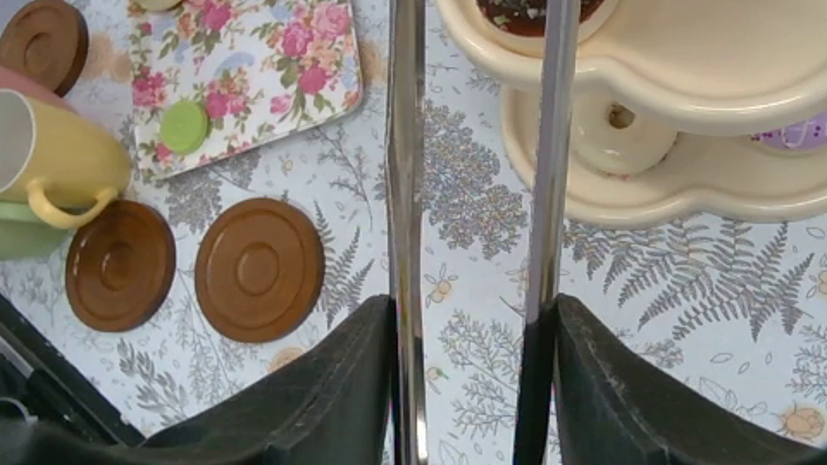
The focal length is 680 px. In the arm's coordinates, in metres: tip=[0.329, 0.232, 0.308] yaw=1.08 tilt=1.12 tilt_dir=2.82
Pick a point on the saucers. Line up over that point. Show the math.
Saucers: pixel (259, 267)
Going straight down, the gripper lands at: (636, 349)
Error right in the picture ≈ -0.273 m
Error up in the picture ≈ 0.064 m
Picture right, in the arm's axes = (cos(yaw), sin(yaw)) = (cos(1.08), sin(1.08)) = (0.471, 0.882)
Picture up, in the arm's axes = (-sin(yaw), cos(yaw)) = (-0.882, 0.471)
Move = error right × picture right + error up × picture up = -0.273 × (0.471, 0.882) + 0.064 × (-0.882, 0.471) = (-0.185, -0.211) m
Goal = tip + move = (0.329, 0.232) + (-0.185, -0.211) = (0.144, 0.021) m
Distance to move = √((-0.185)² + (-0.211)²) = 0.281 m
Lined up before the move (within 0.02 m)? 0.281 ≥ 0.02, so no
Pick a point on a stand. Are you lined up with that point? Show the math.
Stand: pixel (755, 26)
Going straight down, the gripper lands at: (636, 349)
Error right in the picture ≈ 0.075 m
Error up in the picture ≈ 0.132 m
Picture right, in the arm's axes = (cos(yaw), sin(yaw)) = (cos(1.08), sin(1.08)) = (0.471, 0.882)
Picture up, in the arm's axes = (-sin(yaw), cos(yaw)) = (-0.882, 0.471)
Move = error right × picture right + error up × picture up = 0.075 × (0.471, 0.882) + 0.132 × (-0.882, 0.471) = (-0.081, 0.128) m
Goal = tip + move = (0.329, 0.232) + (-0.081, 0.128) = (0.248, 0.360) m
Distance to move = √((-0.081)² + 0.128²) = 0.151 m
Lined up (within 0.02 m)? 0.151 ≥ 0.02, so no
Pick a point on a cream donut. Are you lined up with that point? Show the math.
Cream donut: pixel (617, 130)
Going straight down, the gripper lands at: (636, 349)
Error right in the picture ≈ 0.000 m
Error up in the picture ≈ 0.131 m
Picture right, in the arm's axes = (cos(yaw), sin(yaw)) = (cos(1.08), sin(1.08)) = (0.471, 0.882)
Picture up, in the arm's axes = (-sin(yaw), cos(yaw)) = (-0.882, 0.471)
Move = error right × picture right + error up × picture up = 0.000 × (0.471, 0.882) + 0.131 × (-0.882, 0.471) = (-0.116, 0.062) m
Goal = tip + move = (0.329, 0.232) + (-0.116, 0.062) = (0.213, 0.294) m
Distance to move = √((-0.116)² + 0.062²) = 0.132 m
Lined up (within 0.02 m)? 0.132 ≥ 0.02, so no
